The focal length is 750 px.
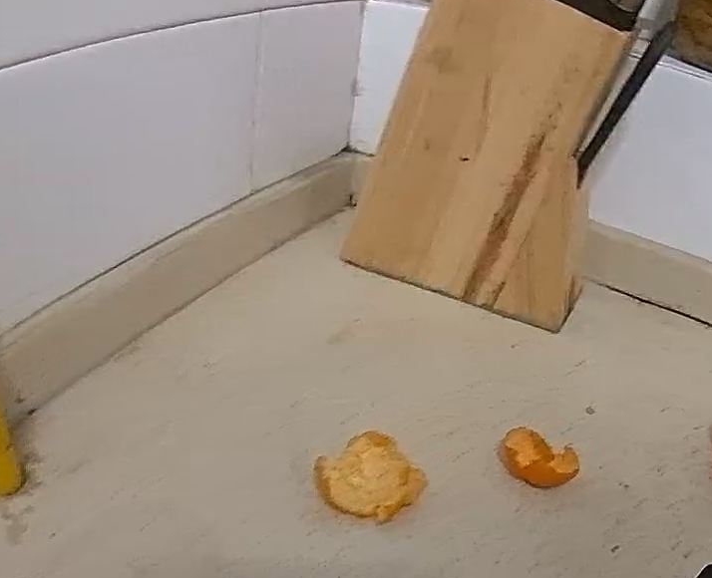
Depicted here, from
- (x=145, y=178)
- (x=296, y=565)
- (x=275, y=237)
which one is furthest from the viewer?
(x=275, y=237)

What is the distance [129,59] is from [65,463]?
20.3 cm

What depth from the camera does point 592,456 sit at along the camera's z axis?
349mm

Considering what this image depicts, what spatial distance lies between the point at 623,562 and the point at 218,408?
0.205 metres

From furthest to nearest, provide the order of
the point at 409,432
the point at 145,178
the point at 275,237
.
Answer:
the point at 275,237, the point at 145,178, the point at 409,432

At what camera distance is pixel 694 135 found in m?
0.460

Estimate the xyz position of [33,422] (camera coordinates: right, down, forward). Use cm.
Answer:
(-16.0, 6.0, 34.0)

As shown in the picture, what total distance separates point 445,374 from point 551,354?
2.90 inches

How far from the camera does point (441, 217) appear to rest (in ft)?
1.497

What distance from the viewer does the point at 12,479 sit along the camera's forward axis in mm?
295

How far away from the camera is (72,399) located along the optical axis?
0.356 m

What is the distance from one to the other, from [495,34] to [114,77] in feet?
0.663

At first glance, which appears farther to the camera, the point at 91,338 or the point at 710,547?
the point at 91,338

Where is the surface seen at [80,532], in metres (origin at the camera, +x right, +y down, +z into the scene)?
(-0.116, 0.096, 0.281)

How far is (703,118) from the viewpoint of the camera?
1.482ft

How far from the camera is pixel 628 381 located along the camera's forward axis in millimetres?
413

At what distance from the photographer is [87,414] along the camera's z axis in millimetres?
347

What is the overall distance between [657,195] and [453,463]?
10.57 inches

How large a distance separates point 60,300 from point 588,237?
350 millimetres

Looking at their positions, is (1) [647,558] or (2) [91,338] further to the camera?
(2) [91,338]

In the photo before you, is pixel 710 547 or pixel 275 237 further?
pixel 275 237

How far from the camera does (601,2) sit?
363mm

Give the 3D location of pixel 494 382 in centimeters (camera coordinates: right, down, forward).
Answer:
(7.5, 5.0, 39.9)
